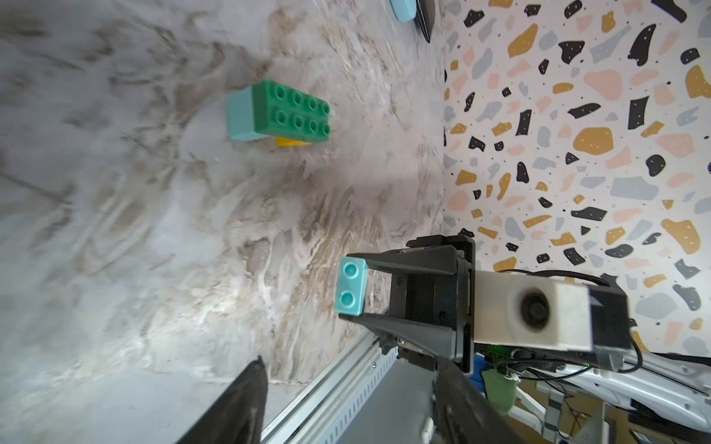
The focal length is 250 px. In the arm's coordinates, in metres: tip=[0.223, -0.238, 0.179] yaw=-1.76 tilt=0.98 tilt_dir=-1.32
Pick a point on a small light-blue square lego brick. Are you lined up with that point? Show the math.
Small light-blue square lego brick: pixel (351, 285)
Going straight down, the gripper lands at: (179, 287)
Gap right in the picture: about 0.051 m
Gap up in the picture: about 0.012 m
Picture right, in the arm's axes = (cos(yaw), sin(yaw)) = (cos(-1.76), sin(-1.76)) = (-0.188, -0.982)
Picture up, in the arm's axes = (-sin(yaw), cos(yaw)) = (0.982, -0.188)
Move = gap right * picture right + gap up * picture up = 0.051 * (-0.188, -0.982) + 0.012 * (0.982, -0.188) = (0.002, -0.052) m
New position = tip + move = (0.223, -0.238) + (0.002, -0.052) = (0.225, -0.290) m
Distance to move = sqrt(0.002^2 + (-0.052)^2) = 0.052 m
Lined up (within 0.02 m)? 0.052 >= 0.02, so no
